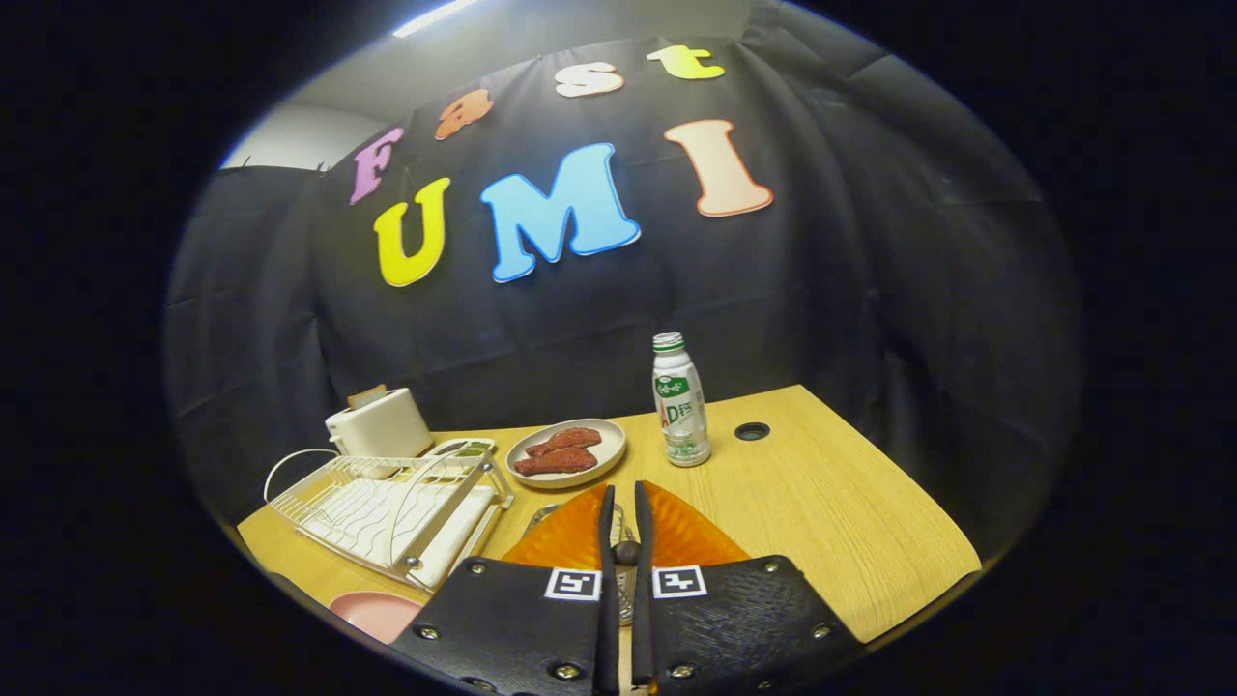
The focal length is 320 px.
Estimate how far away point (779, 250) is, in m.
0.540
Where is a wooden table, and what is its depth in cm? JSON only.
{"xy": [850, 522], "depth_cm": 19.8}
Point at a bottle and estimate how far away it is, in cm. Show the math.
Location: (679, 401)
Edges: (656, 403), (702, 395)
Size in pixels = √((702 − 656)² + (403 − 395)²) = 47 px
Real size ≈ 5.7 cm
Depth = focal length × real size / size in pixels = 320 × 5.7 / 47 = 38.8 cm
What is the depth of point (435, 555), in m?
0.238
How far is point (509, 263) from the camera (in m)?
0.626
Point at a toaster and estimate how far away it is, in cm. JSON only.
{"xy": [379, 422], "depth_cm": 47.7}
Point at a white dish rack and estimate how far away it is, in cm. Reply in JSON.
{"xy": [387, 507], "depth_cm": 33.4}
